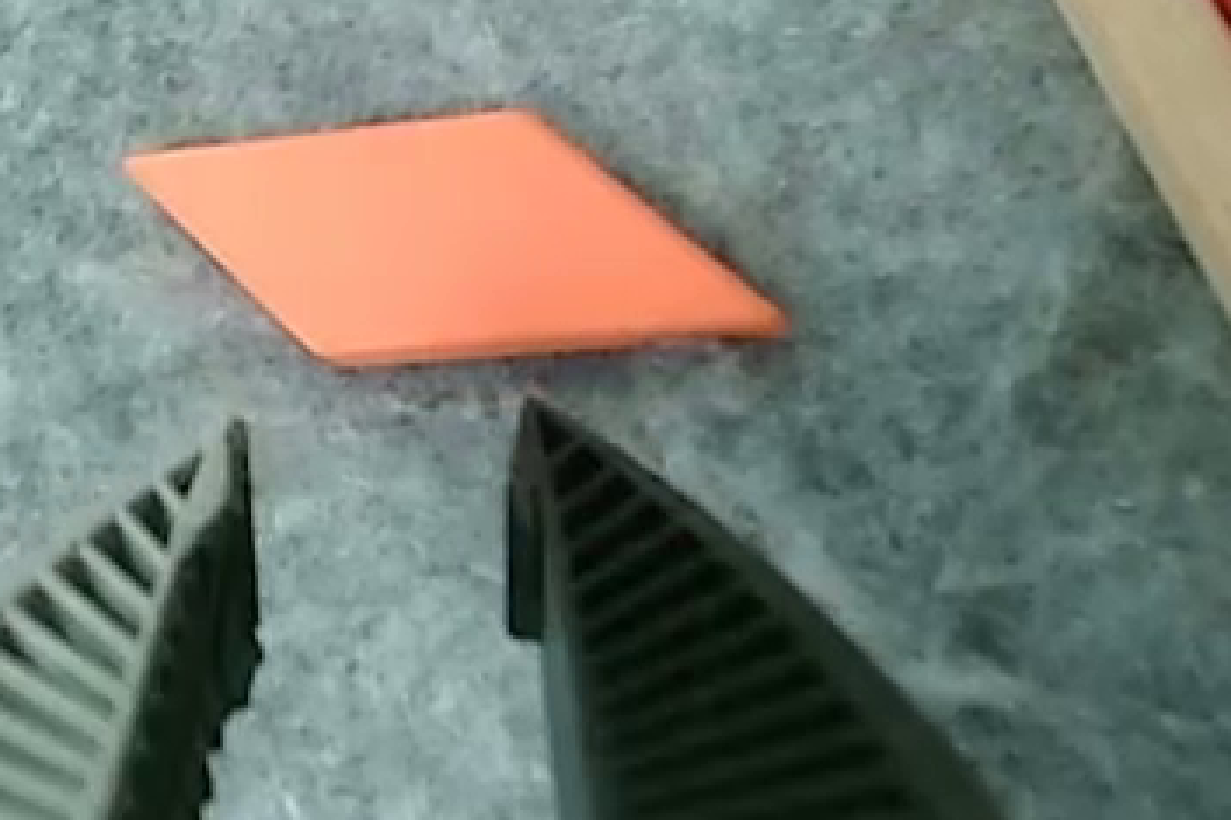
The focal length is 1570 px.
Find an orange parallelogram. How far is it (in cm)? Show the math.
Position in the image: (451, 239)
Opposite edges: (446, 115), (463, 362)
Apparent size = √((463 - 446)² + (362 - 115)²) = 248 px
Physical size ≈ 2.5 cm
Depth = focal length · physical size / apparent size = 1570 · 2.5 / 248 = 15.8 cm
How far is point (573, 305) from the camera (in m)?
0.15
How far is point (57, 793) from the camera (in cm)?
8.7
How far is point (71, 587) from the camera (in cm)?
10.5
